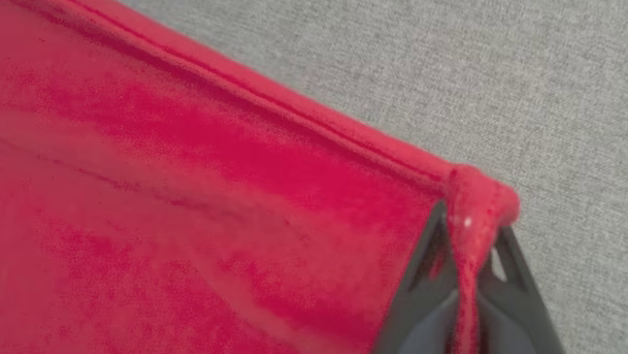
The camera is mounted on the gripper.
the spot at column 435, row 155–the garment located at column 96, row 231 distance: 10 cm
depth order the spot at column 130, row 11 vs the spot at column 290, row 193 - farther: The spot at column 130, row 11
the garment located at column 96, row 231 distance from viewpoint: 16 cm
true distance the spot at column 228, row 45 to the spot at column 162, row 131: 4 cm
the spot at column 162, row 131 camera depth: 16 cm
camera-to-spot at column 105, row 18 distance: 18 cm
